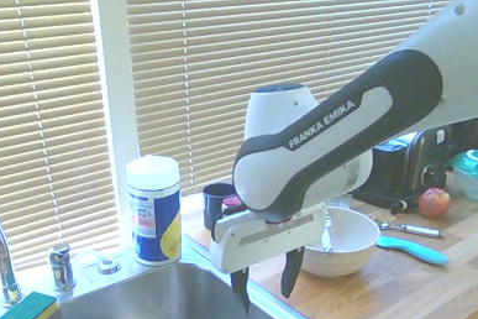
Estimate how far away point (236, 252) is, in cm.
69.1
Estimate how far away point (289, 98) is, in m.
0.61
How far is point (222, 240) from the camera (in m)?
0.68
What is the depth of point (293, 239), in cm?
74.0
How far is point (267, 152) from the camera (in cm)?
52.4
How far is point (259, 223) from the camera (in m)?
0.69
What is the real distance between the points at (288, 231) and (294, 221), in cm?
1.8
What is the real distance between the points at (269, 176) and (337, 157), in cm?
8.0
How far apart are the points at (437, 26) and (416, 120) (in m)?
0.08
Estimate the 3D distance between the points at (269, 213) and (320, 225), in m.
0.25
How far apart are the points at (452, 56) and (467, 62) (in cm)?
1.2
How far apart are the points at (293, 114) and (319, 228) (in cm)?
22.5
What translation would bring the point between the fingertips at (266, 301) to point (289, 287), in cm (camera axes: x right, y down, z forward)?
3.8, -2.1, 0.2
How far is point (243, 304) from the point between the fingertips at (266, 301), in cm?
5.5
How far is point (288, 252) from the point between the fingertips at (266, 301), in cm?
8.7
